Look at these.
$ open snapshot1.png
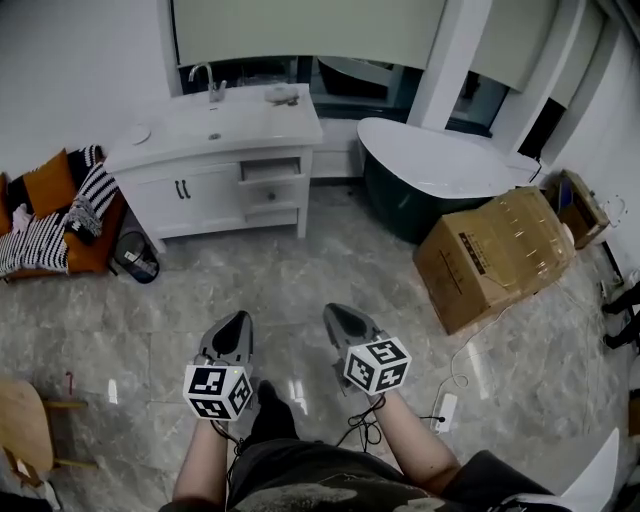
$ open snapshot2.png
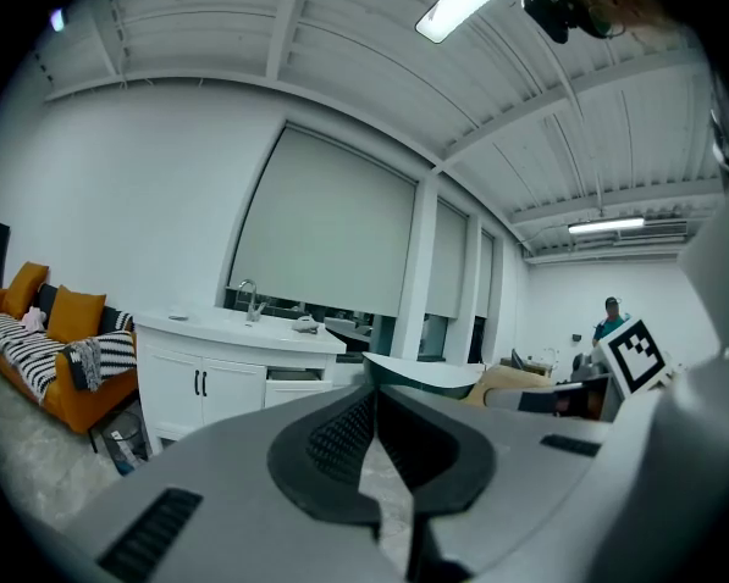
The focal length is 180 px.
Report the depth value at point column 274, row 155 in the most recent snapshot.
1.38 m
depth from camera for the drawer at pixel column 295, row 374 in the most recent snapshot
0.97 m
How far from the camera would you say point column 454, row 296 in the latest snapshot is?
2.40 m
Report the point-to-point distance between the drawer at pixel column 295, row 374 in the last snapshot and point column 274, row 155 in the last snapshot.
1.81 m
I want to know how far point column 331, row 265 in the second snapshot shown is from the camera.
1.63 m
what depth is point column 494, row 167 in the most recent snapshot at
1.82 m
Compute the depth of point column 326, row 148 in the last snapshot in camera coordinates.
1.59 m
